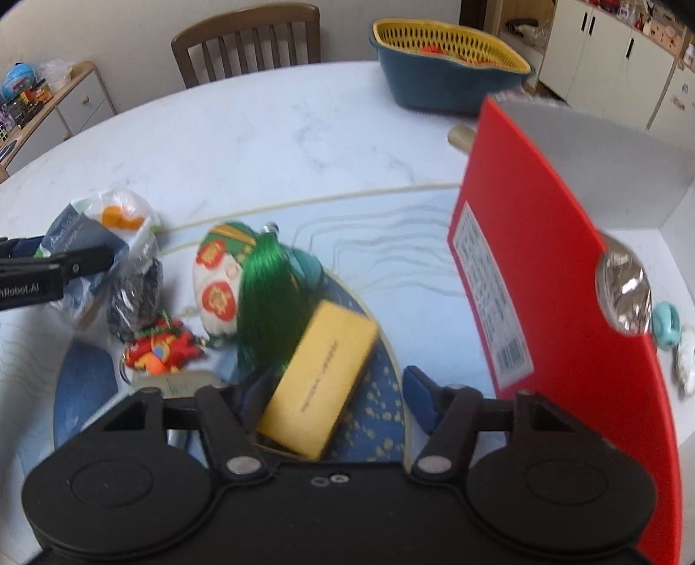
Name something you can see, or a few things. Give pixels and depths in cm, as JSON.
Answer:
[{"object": "tall red box", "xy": [543, 269], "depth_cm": 11.1}, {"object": "blue patterned disc", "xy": [374, 417], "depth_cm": 16.1}, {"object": "red ornament", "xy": [160, 347], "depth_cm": 16.8}, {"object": "yellow box", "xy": [322, 383], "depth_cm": 12.7}]

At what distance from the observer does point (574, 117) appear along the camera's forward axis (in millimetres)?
127

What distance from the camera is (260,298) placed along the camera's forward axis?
0.155m

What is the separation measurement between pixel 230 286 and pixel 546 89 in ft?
8.948

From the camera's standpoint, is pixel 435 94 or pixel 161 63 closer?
pixel 435 94

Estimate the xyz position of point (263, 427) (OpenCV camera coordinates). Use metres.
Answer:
(-0.031, 0.052, 0.119)

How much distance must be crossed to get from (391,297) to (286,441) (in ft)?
0.363

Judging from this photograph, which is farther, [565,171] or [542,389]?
[565,171]

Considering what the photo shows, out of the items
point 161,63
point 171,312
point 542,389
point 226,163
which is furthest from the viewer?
point 161,63

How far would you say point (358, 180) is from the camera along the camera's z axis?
0.817ft

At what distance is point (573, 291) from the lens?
93 millimetres

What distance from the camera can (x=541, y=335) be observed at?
116 mm

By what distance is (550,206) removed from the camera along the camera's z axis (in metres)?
0.099

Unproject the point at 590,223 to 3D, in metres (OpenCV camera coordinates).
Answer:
(0.083, -0.024, 0.082)

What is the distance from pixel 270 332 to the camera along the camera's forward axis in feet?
0.530

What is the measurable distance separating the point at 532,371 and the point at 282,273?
0.126 metres

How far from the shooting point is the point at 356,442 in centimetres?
15.5

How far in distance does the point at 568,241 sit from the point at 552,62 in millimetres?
2563
